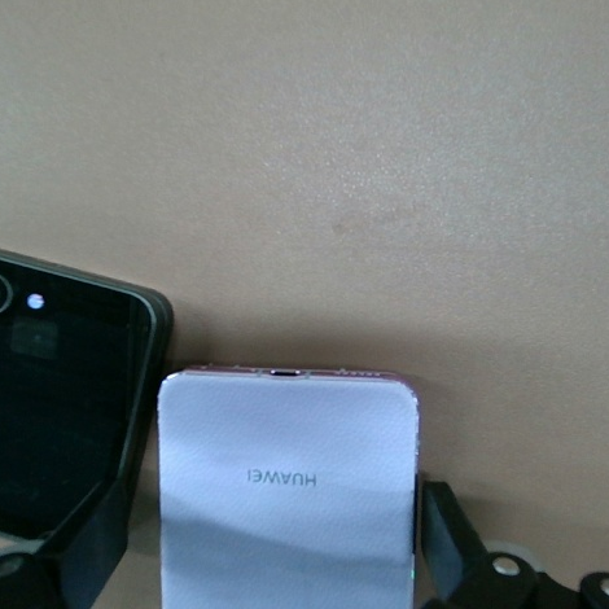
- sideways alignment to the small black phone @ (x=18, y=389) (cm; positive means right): -7.4
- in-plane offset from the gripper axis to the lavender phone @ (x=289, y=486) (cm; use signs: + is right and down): [0.6, -1.4]
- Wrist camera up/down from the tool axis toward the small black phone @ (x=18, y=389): up
